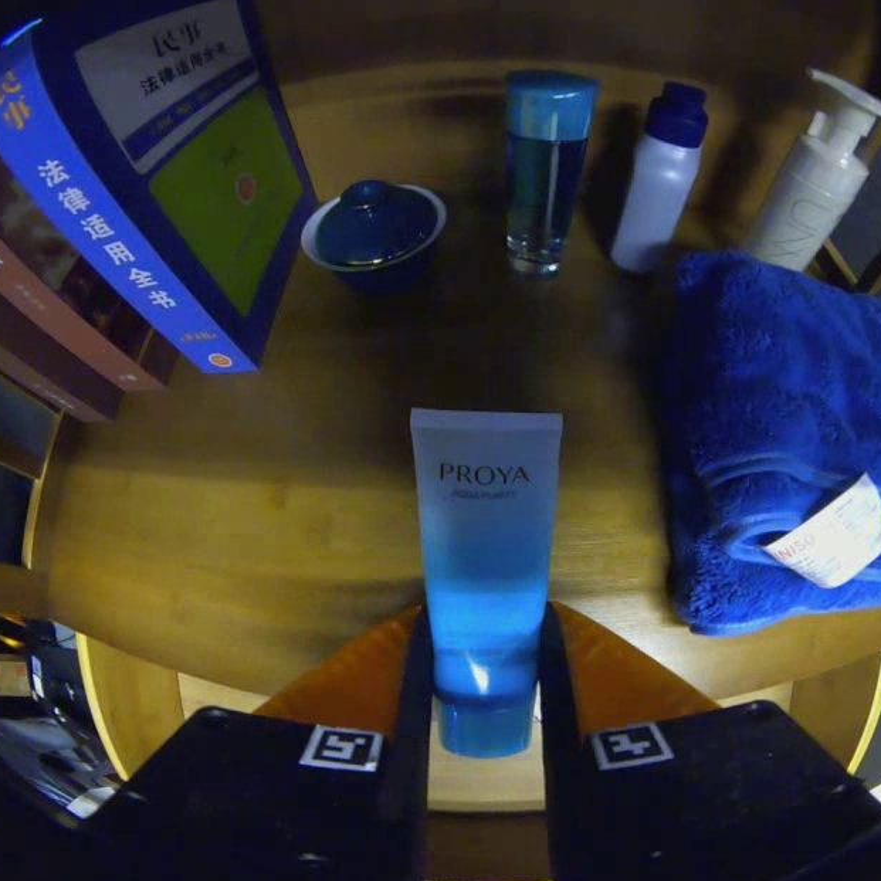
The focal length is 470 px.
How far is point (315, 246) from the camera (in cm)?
22.0
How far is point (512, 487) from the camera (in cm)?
10.9
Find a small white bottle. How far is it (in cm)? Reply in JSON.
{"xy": [666, 155], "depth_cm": 17.6}
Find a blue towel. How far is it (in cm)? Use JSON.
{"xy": [816, 378], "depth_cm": 15.2}
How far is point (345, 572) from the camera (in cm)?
19.0
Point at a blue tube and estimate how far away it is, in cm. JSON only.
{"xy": [488, 453], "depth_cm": 10.7}
